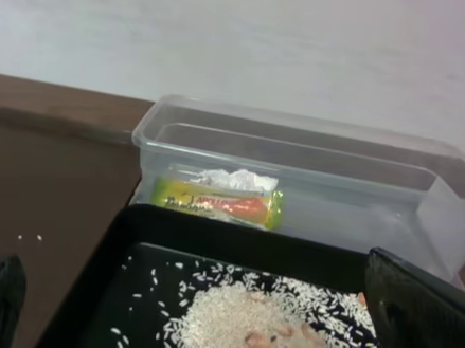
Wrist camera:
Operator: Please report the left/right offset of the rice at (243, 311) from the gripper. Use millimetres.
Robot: 44 millimetres to the right.
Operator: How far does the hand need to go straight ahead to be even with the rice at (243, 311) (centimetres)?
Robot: Approximately 12.4 centimetres.
